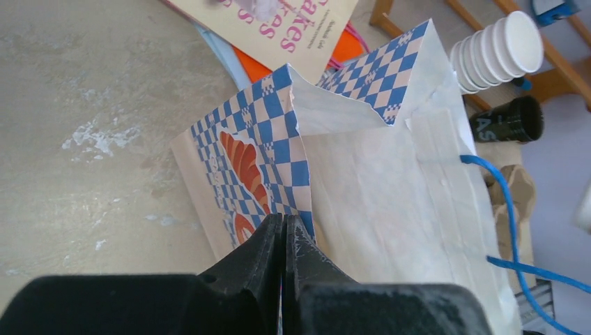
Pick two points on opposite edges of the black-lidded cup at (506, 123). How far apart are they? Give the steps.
Real span ≈ 7.1 cm
Endpoints: (502, 105), (511, 140)
Span in pixels = √((511 - 502)² + (140 - 105)²) = 36 px
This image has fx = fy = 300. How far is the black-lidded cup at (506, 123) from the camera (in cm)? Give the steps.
Distance from the camera = focal length · real span / span in pixels = 300 · 7.1 / 36 = 59.2 cm
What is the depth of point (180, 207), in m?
0.377
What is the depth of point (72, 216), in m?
0.326
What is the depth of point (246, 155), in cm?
18.6
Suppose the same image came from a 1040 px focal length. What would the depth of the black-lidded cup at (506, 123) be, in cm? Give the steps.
Distance from the camera = focal length · real span / span in pixels = 1040 · 7.1 / 36 = 205.1 cm
